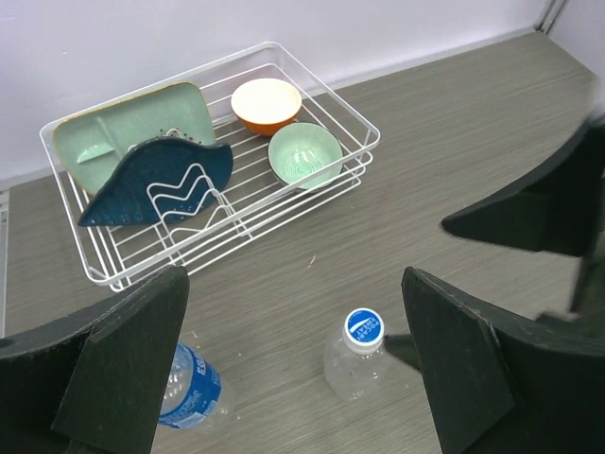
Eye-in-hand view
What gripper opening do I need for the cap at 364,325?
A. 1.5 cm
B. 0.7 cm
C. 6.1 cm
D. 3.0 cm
D.
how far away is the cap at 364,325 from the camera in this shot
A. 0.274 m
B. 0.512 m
A.
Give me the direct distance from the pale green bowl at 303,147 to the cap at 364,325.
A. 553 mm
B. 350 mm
B.
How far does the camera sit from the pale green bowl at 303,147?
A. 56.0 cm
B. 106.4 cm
A.
